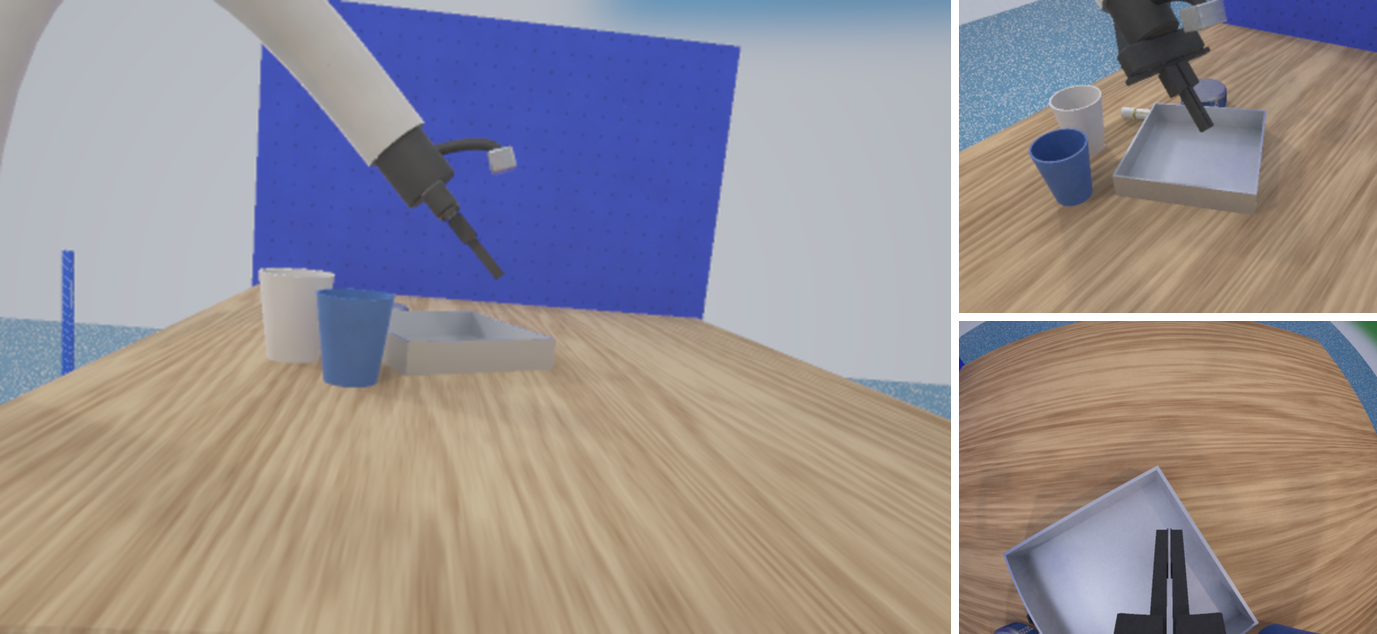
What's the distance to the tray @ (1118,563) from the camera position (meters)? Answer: 0.196 m
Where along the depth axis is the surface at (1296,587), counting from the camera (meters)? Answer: 0.193 m
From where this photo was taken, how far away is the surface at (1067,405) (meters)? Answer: 0.264 m
